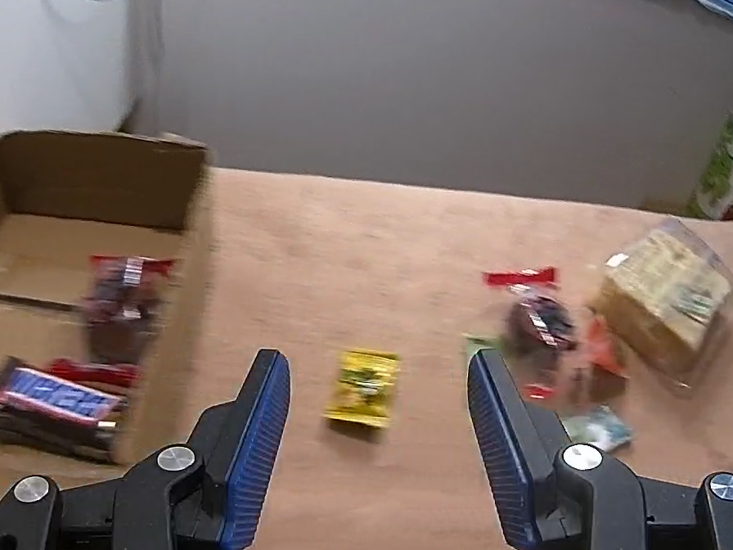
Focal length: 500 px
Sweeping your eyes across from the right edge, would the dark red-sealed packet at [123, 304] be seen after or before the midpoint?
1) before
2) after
2
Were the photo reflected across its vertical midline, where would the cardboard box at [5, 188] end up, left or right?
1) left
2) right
2
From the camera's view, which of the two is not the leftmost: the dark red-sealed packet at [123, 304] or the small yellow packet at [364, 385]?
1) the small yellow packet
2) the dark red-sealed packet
1
